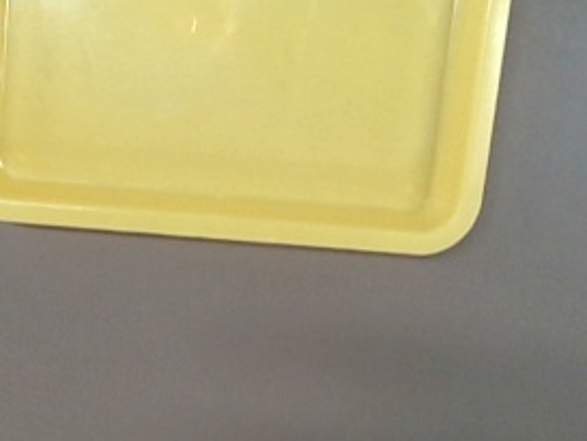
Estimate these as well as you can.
By my estimate, the yellow tray seen at (237,11) is 0.534m from the camera.
Measured point to point, the spot at (164,368) and the spot at (308,302) are 0.108m apart.
Measured from the camera, the spot at (164,368) is 0.562m away.
The range from the camera to the spot at (123,214) is 0.525m.
The estimated depth of the spot at (213,231) from the camera is 0.536m.
In camera coordinates, the spot at (497,115) has a depth of 0.566m.
